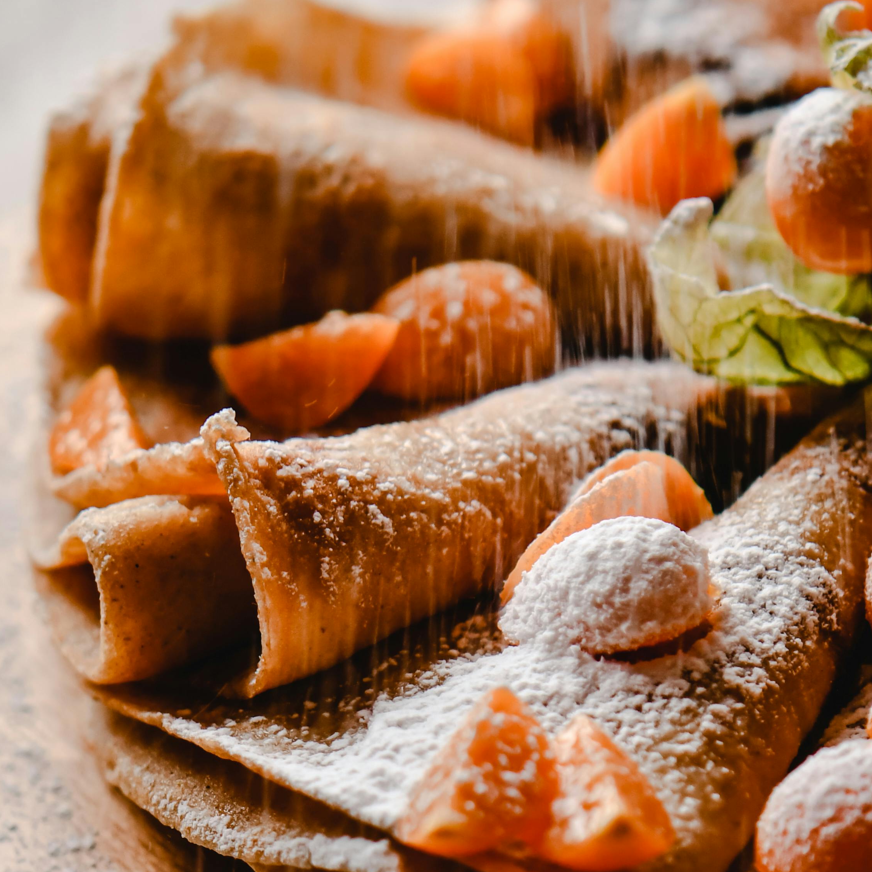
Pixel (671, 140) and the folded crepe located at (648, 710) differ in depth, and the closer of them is the folded crepe located at (648, 710).
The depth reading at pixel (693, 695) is 274 mm.
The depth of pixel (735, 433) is 321 mm.
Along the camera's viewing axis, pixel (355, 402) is 328 mm out.
